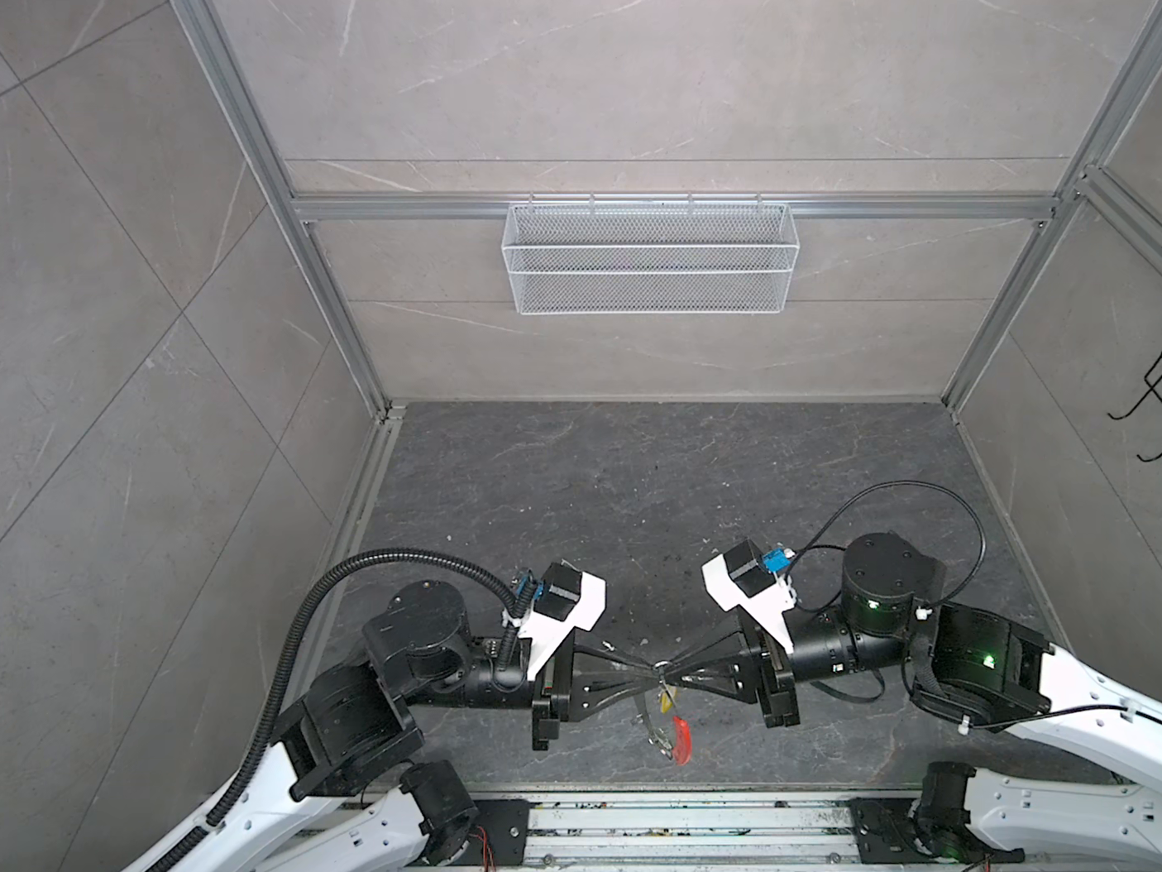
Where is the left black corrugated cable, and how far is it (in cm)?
(481, 582), 43.0 cm
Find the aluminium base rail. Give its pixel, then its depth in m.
(593, 855), 0.745 m
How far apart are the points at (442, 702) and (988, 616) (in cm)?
43.5
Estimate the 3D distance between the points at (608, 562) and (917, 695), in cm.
59.8
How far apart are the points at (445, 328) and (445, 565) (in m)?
0.806
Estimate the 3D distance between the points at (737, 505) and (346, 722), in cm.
74.9
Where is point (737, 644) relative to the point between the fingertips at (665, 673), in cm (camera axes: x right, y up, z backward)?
5.7, 3.4, 3.0
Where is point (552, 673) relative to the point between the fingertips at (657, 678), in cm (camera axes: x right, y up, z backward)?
-8.3, 2.1, 4.4
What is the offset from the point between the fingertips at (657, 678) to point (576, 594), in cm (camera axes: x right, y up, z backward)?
-6.1, 8.9, 7.2
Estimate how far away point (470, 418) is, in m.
1.211
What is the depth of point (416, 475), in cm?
111.9
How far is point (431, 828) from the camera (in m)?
0.621
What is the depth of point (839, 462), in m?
1.138
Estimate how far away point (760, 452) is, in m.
1.153
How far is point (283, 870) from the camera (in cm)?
53.7
